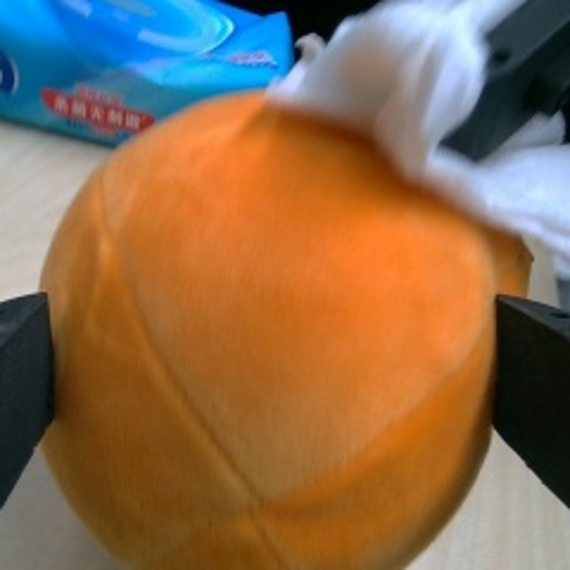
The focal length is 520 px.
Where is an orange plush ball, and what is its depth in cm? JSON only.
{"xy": [271, 283], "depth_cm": 7.4}
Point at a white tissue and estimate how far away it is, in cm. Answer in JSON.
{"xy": [393, 79], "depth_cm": 7.8}
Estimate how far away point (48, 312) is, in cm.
8.7
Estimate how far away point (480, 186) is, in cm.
9.0
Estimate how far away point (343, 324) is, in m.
0.075
